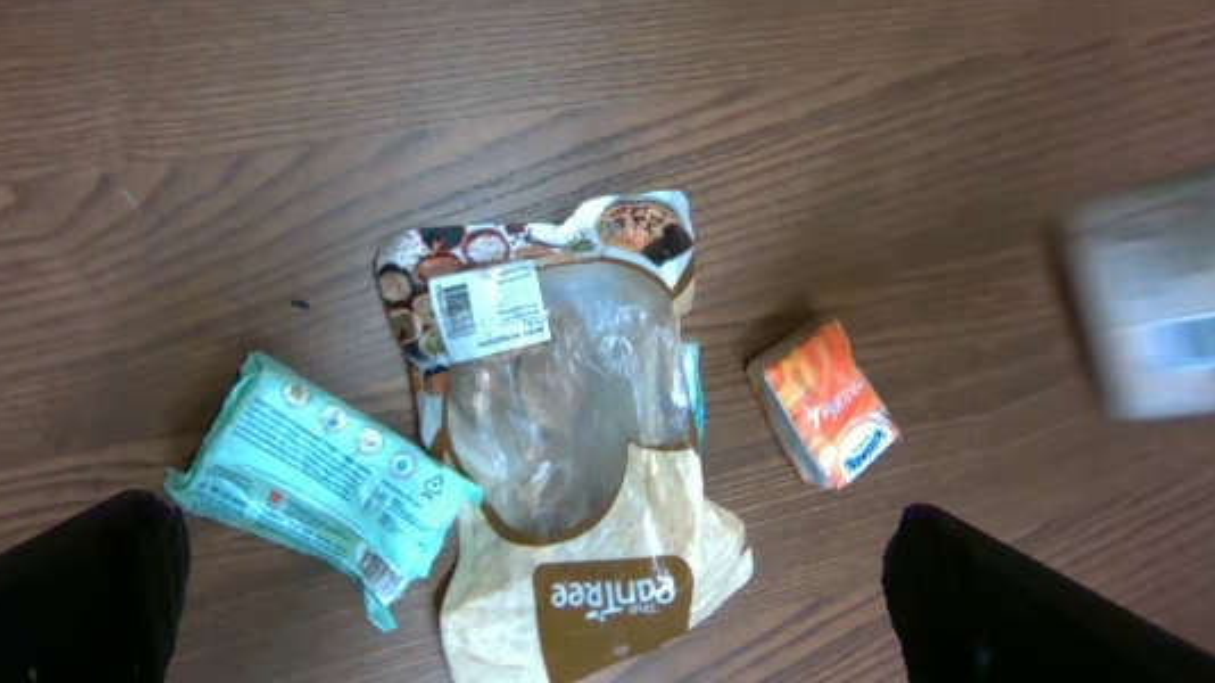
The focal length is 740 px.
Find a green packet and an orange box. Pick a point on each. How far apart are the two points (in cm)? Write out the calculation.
Green packet: at (308, 476), depth ≈ 32.2 cm
Orange box: at (829, 417), depth ≈ 37.8 cm
Difference across the image ≈ 25.1 cm
Depth difference = 37.8 - 32.2 = 5.6 cm
Straight-line distance = √(difference across the image² + depth difference²) = √(25.1² + 5.6²) = 25.7 cm
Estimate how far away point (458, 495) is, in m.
0.343
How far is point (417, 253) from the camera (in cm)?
34.5
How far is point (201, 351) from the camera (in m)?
0.338
